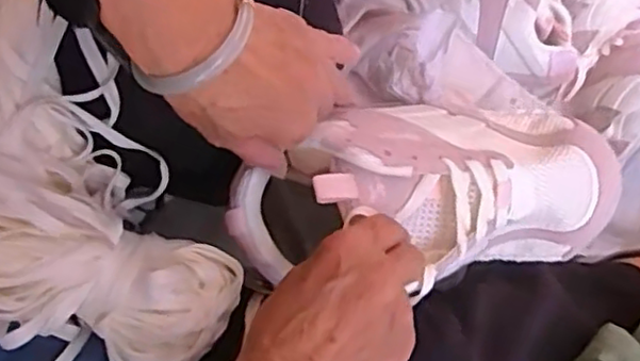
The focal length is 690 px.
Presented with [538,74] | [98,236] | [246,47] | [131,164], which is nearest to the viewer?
[246,47]

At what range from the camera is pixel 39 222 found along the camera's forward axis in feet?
1.135

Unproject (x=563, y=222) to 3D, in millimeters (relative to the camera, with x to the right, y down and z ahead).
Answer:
(149, 25, 438)

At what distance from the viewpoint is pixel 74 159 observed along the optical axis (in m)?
0.388

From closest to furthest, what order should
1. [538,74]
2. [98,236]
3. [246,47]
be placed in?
1. [246,47]
2. [98,236]
3. [538,74]

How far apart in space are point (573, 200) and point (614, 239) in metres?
0.437

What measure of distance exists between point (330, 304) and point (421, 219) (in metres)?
0.116

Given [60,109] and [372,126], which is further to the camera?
[372,126]

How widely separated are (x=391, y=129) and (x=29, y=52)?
8.47 inches

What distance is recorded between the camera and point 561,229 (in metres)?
0.445

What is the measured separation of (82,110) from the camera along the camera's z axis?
383mm

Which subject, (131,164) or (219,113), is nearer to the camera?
(219,113)

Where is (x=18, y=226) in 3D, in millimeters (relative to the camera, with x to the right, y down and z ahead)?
(-156, 24, 345)

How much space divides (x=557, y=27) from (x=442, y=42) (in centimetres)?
27.1

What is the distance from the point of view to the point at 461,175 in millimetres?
405

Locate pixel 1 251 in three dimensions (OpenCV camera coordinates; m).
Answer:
(-0.161, 0.036, 0.338)

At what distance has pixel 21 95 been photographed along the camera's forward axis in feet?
1.207

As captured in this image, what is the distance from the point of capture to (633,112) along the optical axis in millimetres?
678

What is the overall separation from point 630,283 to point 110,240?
49.8 cm

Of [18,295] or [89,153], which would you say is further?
[89,153]

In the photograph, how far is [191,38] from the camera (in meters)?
0.305

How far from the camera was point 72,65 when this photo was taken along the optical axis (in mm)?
368

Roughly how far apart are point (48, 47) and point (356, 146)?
0.183 meters
